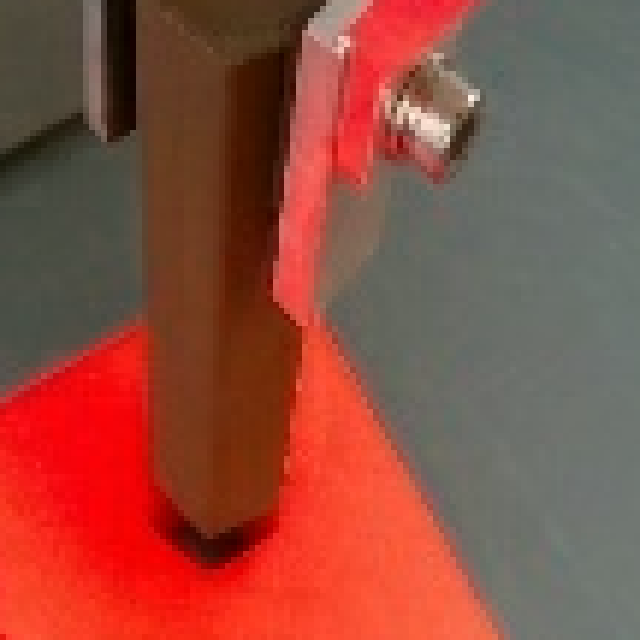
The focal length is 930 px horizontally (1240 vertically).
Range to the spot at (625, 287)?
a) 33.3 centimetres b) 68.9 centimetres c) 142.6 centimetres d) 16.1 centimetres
a
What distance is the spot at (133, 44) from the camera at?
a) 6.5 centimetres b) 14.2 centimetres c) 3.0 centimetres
b
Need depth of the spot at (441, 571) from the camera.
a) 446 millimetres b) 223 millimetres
b
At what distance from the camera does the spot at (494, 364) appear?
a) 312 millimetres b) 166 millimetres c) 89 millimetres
a
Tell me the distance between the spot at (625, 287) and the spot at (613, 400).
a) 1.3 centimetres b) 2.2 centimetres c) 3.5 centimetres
c
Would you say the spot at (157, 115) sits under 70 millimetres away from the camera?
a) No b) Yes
a
